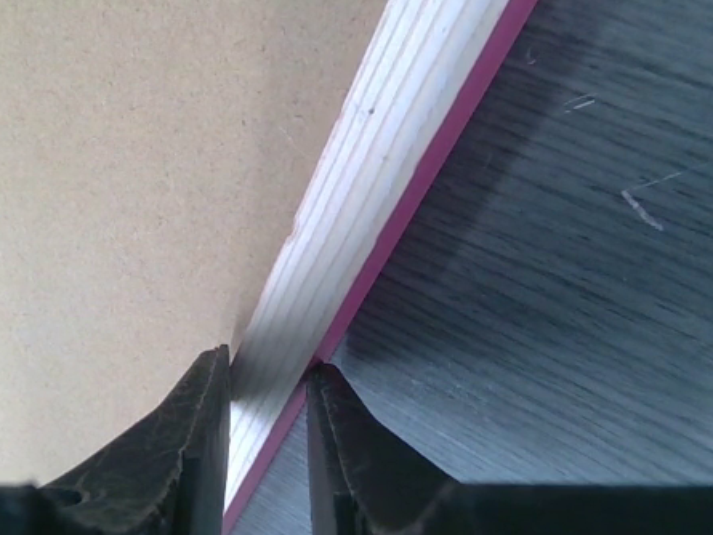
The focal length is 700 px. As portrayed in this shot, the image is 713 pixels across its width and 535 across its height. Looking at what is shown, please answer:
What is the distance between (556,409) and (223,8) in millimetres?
96

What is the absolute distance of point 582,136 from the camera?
11.0 centimetres

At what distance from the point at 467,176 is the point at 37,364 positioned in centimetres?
15.6

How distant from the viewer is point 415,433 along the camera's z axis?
6.05 inches

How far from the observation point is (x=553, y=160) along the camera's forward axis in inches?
4.47

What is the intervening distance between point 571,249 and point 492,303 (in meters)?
0.018

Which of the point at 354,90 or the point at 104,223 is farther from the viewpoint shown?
the point at 104,223

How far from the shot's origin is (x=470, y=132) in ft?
0.386

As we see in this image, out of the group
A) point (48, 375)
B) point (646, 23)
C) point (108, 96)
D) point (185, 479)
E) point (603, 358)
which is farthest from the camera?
point (48, 375)

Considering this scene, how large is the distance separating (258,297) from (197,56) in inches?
2.04

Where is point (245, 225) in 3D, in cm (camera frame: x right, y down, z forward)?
(-2.4, -0.9, 14.5)

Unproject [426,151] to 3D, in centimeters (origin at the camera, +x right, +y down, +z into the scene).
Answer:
(1.1, -1.8, 11.3)

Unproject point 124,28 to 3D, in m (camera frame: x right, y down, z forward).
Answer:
(-0.047, -0.048, 0.137)

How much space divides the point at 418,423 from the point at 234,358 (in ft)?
0.150

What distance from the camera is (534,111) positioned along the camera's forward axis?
112 millimetres

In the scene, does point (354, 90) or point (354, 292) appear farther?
point (354, 292)

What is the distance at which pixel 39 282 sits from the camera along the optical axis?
0.190 metres

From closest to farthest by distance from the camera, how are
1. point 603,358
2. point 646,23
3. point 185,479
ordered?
point 185,479, point 646,23, point 603,358

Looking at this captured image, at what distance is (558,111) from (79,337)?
0.474 ft

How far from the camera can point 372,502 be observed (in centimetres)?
7.2

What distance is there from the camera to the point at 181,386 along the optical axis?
12.1 cm

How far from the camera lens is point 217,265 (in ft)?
0.504

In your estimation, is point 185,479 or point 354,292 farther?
point 354,292
